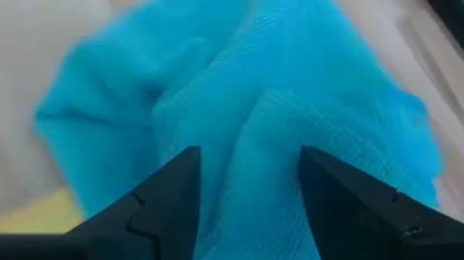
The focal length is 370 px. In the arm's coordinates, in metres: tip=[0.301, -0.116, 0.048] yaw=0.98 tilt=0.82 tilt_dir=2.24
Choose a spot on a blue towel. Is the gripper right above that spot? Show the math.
Blue towel: pixel (233, 70)
Going straight down, the gripper lands at: (246, 161)
Offset right in the image ~ -0.002 m
Offset up in the image ~ 0.034 m
Image right, in the arm's axes = (cos(yaw), sin(yaw)) = (cos(0.98), sin(0.98)) = (0.557, 0.830)
Image up, in the arm's axes = (-sin(yaw), cos(yaw)) = (-0.830, 0.557)
Move = offset right * image right + offset up * image up = -0.002 * (0.557, 0.830) + 0.034 * (-0.830, 0.557) = (-0.029, 0.017) m
Goal = tip + move = (0.301, -0.116) + (-0.029, 0.017) = (0.272, -0.099) m
Length of the move = sqrt((-0.029)**2 + 0.017**2) = 0.034 m
Lined up (within 0.02 m)? 0.034 >= 0.02, so no
